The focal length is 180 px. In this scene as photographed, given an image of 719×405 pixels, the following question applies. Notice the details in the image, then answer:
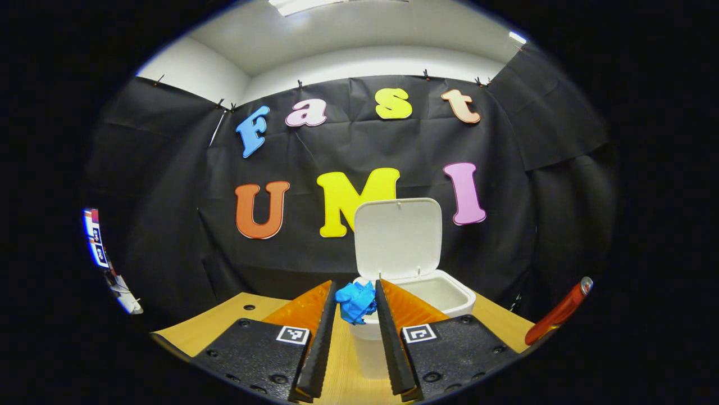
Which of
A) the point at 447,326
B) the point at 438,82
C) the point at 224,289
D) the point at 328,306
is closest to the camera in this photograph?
the point at 447,326

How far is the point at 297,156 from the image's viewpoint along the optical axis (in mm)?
734

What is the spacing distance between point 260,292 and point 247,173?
629 millimetres

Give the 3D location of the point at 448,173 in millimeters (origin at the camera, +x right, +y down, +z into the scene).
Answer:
(372, -159, 656)

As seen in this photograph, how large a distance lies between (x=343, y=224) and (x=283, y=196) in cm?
28.6

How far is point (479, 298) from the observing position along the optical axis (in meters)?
0.503

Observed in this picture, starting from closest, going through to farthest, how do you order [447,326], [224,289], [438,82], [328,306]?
1. [447,326]
2. [328,306]
3. [224,289]
4. [438,82]

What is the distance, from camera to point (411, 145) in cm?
72.1

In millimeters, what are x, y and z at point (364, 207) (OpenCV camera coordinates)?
(14, -1, 343)

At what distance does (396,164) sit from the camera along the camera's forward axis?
27.91 inches

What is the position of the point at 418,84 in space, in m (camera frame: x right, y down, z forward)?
(0.341, -0.786, 0.740)

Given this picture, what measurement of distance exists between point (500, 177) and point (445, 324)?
2.819 feet

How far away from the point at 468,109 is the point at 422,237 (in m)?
0.862

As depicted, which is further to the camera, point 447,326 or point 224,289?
point 224,289

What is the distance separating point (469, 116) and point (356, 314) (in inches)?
39.87

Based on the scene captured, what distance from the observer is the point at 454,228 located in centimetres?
63.4

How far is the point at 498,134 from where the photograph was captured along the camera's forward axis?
2.063ft

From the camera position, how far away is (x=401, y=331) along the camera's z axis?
0.216 feet

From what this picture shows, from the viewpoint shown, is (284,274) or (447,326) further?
(284,274)

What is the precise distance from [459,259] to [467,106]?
877 mm

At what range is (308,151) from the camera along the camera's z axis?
0.733 m

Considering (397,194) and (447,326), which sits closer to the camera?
(447,326)

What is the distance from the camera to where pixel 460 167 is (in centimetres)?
65.0
